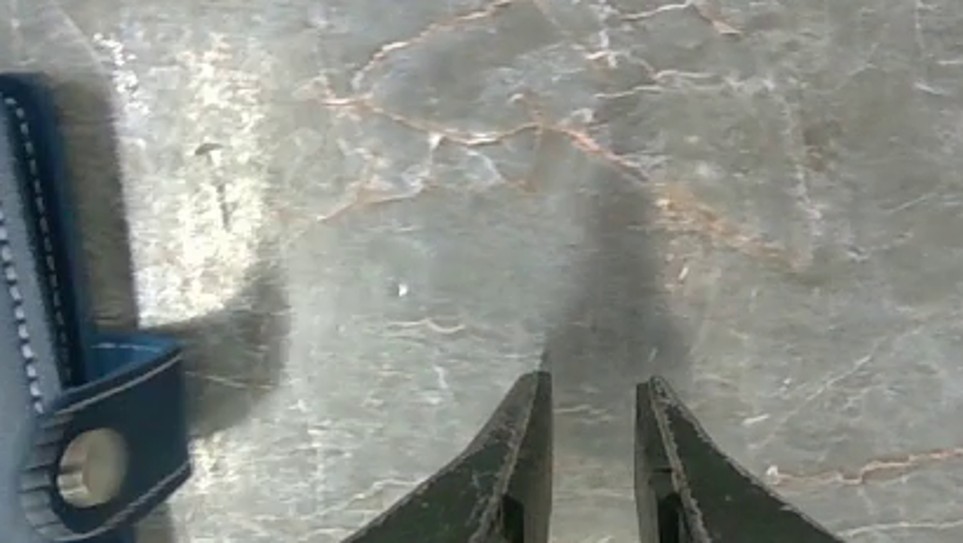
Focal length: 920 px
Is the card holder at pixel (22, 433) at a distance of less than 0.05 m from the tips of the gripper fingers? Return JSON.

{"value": false}

